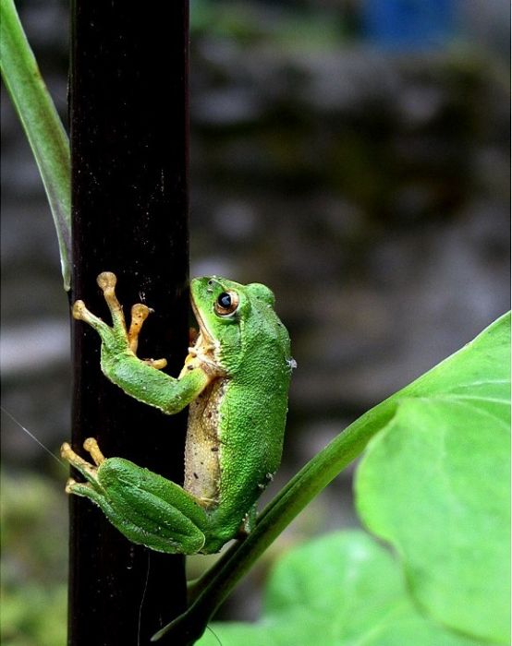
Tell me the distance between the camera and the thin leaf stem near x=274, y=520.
0.177 m
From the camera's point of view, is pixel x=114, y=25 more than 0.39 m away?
no
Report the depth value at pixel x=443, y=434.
0.152 m
